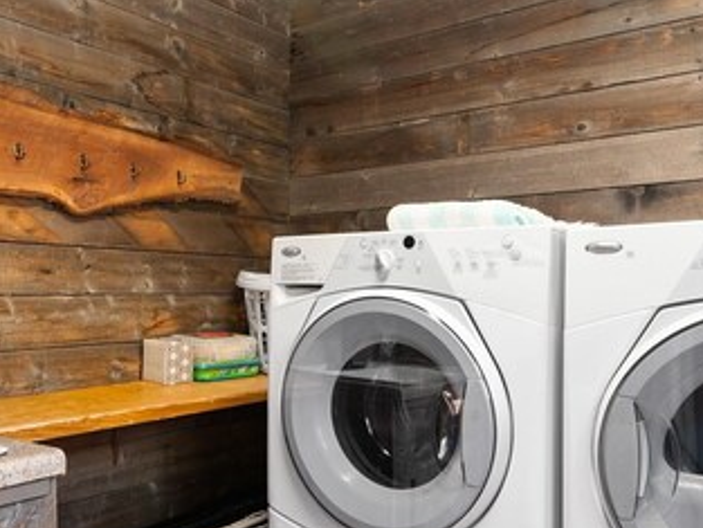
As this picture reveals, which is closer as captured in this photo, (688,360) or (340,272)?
(688,360)

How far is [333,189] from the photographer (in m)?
2.69

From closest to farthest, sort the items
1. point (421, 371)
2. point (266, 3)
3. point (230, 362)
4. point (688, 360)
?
point (688, 360)
point (421, 371)
point (230, 362)
point (266, 3)

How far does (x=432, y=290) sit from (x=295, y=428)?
0.45m

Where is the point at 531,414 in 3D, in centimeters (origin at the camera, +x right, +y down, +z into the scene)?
(33, 28, 146)

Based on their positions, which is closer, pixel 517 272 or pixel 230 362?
pixel 517 272

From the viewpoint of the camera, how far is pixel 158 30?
7.28 feet

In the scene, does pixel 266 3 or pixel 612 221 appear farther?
pixel 266 3

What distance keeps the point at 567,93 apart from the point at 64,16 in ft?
4.72

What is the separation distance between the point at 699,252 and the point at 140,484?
1.60 metres

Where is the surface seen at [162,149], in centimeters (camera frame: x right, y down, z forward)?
(-57, -34, 219)

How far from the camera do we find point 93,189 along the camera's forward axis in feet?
6.45

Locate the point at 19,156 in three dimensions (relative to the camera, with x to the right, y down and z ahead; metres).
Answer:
(-0.83, -0.27, 1.77)

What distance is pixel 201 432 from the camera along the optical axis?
7.78 feet

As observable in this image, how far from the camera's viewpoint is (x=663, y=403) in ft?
4.43

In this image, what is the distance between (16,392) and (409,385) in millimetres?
976

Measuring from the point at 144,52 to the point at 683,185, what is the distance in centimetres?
154

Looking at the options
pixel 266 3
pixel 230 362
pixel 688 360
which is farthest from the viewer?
pixel 266 3

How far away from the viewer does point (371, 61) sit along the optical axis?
8.62 feet

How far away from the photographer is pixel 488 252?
152 cm

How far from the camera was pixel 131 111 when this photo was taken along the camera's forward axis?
2120 millimetres

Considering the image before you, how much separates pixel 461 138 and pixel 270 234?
75cm

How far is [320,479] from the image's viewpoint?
1658mm
